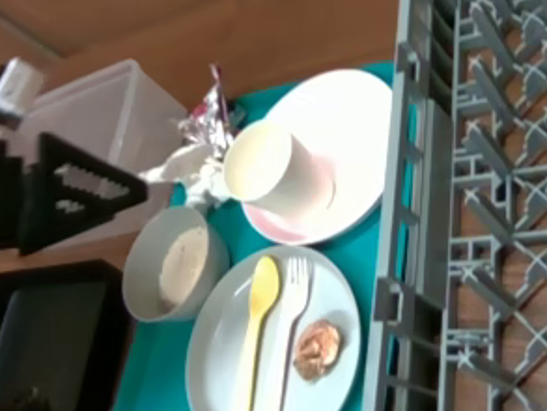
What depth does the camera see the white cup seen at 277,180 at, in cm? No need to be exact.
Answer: Roughly 50 centimetres.
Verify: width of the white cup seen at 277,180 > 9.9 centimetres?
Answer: No.
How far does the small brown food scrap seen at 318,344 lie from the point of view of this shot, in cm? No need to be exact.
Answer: Roughly 50 centimetres.
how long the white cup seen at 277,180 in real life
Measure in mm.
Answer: Roughly 95 millimetres.
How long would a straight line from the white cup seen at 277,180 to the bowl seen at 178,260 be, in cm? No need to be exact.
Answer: Roughly 20 centimetres.
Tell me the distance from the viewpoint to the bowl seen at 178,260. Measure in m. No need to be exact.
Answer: Roughly 0.64 metres.
